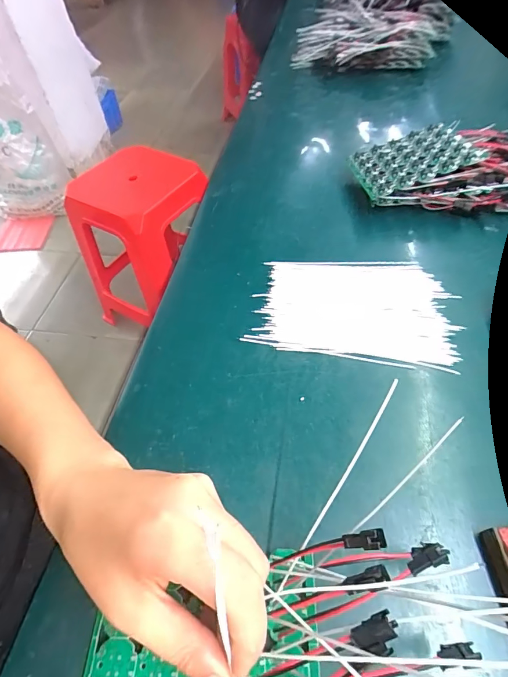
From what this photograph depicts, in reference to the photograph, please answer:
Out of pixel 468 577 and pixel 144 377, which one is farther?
pixel 144 377

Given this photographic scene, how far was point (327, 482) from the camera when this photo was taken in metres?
0.253

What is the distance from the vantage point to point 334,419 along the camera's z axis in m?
0.279

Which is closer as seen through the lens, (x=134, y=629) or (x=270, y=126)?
(x=134, y=629)

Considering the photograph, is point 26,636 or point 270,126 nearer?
point 26,636

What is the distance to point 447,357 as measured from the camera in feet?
1.006

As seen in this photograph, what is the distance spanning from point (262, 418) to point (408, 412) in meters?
0.109

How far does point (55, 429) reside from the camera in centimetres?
24.4

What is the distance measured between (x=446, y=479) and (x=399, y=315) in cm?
14.0

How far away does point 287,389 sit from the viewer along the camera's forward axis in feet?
0.983

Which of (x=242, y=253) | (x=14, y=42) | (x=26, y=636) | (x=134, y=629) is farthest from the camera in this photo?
(x=14, y=42)

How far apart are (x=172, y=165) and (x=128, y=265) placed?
1.150 ft

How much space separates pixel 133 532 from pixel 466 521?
7.92 inches

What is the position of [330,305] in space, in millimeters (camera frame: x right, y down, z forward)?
(69, -30, 342)

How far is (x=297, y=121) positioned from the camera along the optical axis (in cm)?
55.9

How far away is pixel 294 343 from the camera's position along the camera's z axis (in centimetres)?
32.0

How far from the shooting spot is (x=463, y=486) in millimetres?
249

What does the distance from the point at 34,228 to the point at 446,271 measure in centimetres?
176.2

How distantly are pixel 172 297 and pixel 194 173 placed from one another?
0.659 meters

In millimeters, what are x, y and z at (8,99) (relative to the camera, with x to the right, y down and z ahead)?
(-850, -828, 1305)

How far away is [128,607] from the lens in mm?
165

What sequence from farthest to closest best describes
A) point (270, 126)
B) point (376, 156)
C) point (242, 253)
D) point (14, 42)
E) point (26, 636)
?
1. point (14, 42)
2. point (270, 126)
3. point (376, 156)
4. point (242, 253)
5. point (26, 636)

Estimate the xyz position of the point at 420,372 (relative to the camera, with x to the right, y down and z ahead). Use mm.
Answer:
(132, 27, 299)
